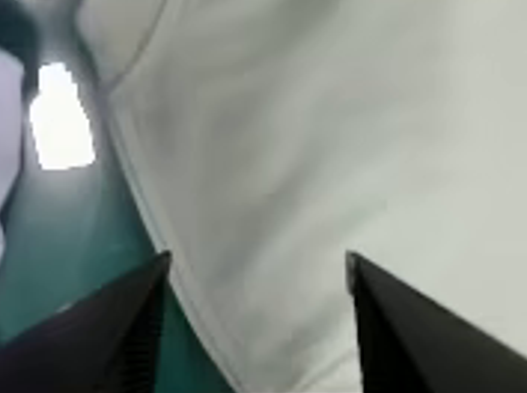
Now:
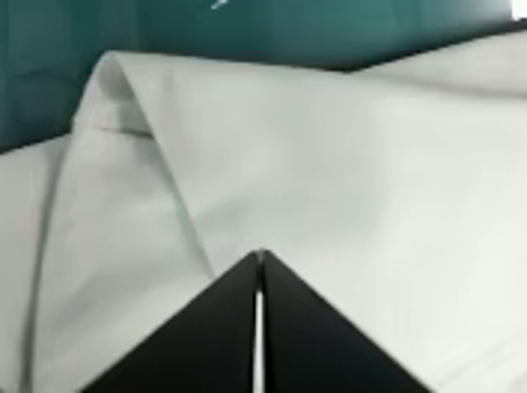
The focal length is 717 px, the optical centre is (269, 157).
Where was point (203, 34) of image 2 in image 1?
out of view
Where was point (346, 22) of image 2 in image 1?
out of view
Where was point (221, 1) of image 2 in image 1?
out of view
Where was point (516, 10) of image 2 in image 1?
out of view
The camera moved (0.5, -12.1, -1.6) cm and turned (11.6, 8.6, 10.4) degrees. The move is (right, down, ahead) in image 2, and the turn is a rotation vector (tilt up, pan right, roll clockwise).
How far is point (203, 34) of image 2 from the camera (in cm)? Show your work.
Match in image 1: out of view, so can't triangulate
Depth by eye ≈ 25.6 cm
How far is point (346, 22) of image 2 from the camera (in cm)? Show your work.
Match in image 1: out of view, so can't triangulate
Depth by eye ≈ 27.3 cm
